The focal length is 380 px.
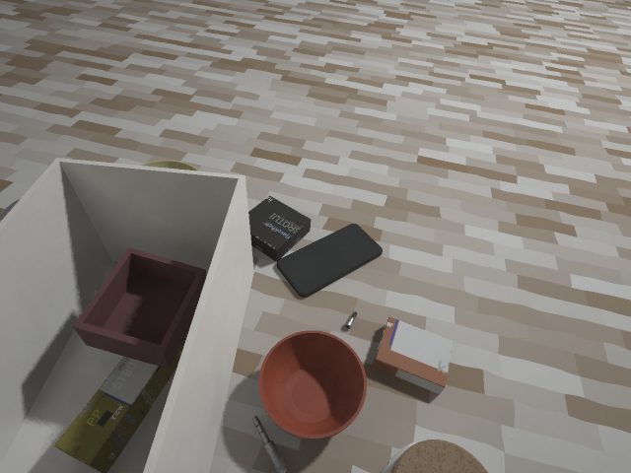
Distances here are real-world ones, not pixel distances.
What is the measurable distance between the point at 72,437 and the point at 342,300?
1.041 feet

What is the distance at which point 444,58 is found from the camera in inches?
41.70

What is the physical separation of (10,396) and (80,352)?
78 mm

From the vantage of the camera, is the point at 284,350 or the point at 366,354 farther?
the point at 366,354

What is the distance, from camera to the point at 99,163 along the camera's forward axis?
1.323 feet

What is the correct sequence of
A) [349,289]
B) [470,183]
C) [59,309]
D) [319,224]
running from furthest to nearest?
[470,183] > [319,224] > [349,289] > [59,309]

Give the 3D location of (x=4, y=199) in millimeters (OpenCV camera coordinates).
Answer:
(-482, -57, 593)

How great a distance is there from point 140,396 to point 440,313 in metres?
0.363

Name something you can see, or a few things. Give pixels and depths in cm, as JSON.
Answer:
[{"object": "phone", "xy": [328, 259], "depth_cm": 54.3}, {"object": "bowl", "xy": [313, 384], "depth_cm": 42.7}, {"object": "box", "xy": [414, 355], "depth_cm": 44.0}]

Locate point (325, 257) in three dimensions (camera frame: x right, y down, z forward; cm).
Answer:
(1.5, 3.0, 54.5)

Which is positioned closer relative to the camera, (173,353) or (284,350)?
(173,353)

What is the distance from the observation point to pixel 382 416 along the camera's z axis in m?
0.413

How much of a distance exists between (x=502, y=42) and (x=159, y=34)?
1003 millimetres

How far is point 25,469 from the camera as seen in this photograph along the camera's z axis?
1.174 feet

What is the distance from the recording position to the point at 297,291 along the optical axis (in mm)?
506

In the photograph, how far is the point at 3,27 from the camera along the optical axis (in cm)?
101.5

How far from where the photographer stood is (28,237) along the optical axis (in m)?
0.367

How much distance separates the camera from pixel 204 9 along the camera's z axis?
1197mm
